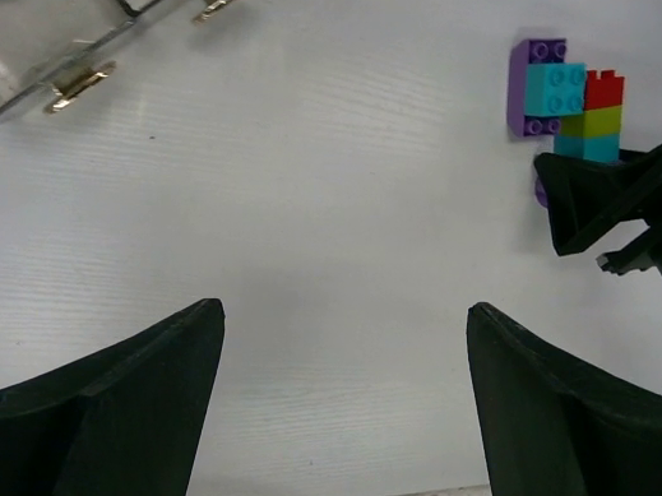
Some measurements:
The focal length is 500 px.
Prompt: After a horizontal flip of this frame, like a selfie preview, where would the lime green lego @ (603, 121) appear: right or left?
Response: left

Prompt: If we cropped this photo down to only its left half, would the lime green lego @ (603, 121) still be in it?
Response: no

